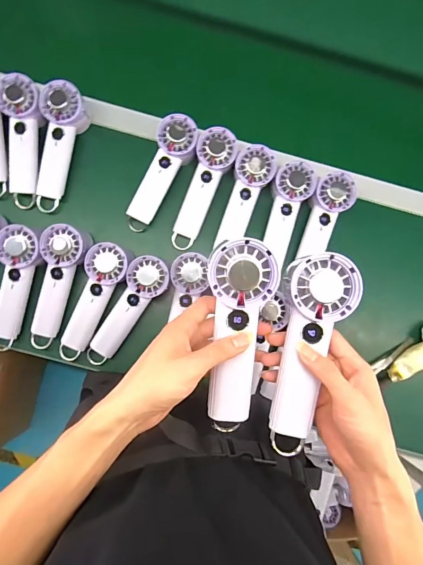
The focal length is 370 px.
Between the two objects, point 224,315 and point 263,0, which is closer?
point 224,315

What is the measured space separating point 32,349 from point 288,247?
44.8 centimetres

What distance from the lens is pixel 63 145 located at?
1.984ft

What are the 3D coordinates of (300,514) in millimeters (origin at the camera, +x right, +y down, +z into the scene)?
(81, 211, 341)

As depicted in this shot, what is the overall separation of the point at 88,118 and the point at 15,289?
0.310m

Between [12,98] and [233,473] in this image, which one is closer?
[233,473]

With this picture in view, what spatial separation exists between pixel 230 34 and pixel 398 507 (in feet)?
3.779

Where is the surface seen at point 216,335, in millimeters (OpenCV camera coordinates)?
(5, 50, 354)

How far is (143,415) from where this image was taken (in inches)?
12.53

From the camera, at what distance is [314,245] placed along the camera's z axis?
61.6cm

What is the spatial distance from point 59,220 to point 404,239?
63.9cm

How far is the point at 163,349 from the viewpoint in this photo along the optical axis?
0.333m

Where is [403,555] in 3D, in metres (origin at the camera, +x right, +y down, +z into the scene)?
(0.162, 0.230, 0.315)

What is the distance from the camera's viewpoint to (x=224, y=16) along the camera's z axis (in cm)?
99.5

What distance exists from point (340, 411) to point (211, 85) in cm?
114.3

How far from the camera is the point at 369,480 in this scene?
0.330 meters

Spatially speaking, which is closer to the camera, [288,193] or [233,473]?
[233,473]

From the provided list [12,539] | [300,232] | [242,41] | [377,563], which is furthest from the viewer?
[242,41]

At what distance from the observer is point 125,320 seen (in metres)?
0.590

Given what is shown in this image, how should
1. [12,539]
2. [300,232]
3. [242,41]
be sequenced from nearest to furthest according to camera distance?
1. [12,539]
2. [300,232]
3. [242,41]

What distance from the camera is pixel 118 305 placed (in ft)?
1.934

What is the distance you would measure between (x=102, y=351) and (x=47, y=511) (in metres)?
0.306

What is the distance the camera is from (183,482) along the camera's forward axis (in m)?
0.323
